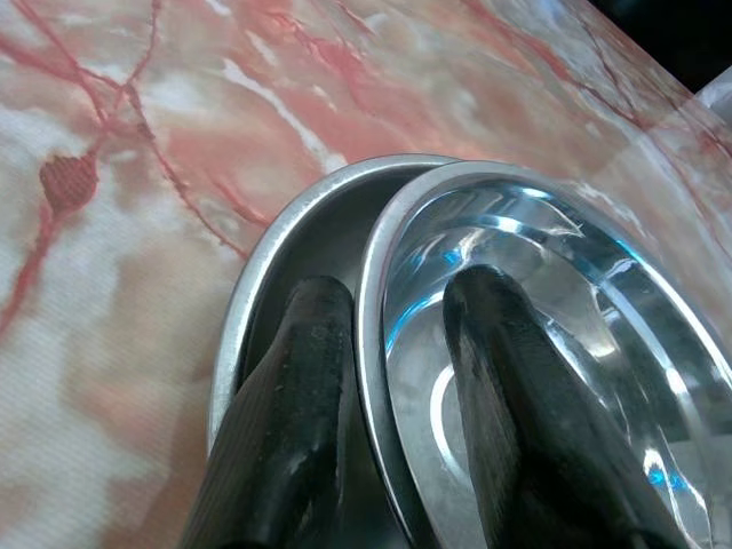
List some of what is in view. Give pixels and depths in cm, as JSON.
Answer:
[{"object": "plate", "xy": [299, 223], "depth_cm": 13.7}, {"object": "bowl", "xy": [550, 308], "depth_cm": 17.0}]

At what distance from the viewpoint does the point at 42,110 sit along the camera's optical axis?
14.5cm

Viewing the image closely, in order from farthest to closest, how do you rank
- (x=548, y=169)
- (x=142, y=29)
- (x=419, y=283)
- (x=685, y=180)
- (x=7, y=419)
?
(x=685, y=180)
(x=548, y=169)
(x=142, y=29)
(x=419, y=283)
(x=7, y=419)

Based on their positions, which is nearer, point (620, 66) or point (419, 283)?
point (419, 283)

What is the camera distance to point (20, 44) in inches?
6.06

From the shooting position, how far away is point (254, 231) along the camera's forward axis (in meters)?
0.158

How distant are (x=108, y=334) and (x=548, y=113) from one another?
336mm

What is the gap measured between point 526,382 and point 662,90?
0.699 m

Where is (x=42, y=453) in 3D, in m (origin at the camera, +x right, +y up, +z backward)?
(-0.070, -0.039, -0.099)

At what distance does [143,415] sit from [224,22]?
0.596ft

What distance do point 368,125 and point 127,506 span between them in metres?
0.182

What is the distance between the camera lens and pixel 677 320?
0.160 m

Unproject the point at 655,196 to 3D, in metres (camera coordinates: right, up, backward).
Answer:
(0.227, 0.061, -0.372)

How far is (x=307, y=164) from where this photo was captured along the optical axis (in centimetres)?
19.0

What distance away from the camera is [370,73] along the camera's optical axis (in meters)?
0.252

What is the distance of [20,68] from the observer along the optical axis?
14.9 centimetres

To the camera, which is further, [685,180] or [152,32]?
[685,180]

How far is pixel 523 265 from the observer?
0.164 metres
